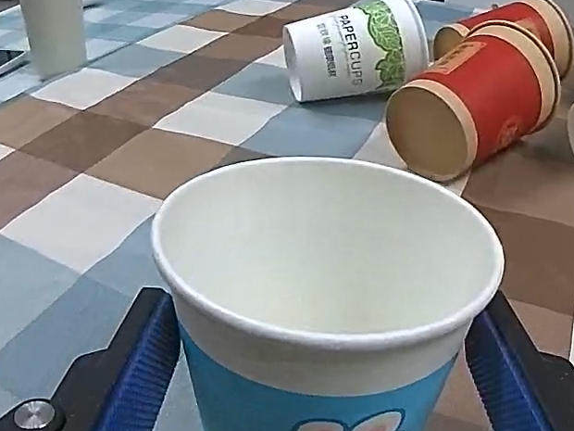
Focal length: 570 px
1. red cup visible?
Yes
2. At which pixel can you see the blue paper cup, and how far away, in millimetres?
<328, 357>, 90 mm
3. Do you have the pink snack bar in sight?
No
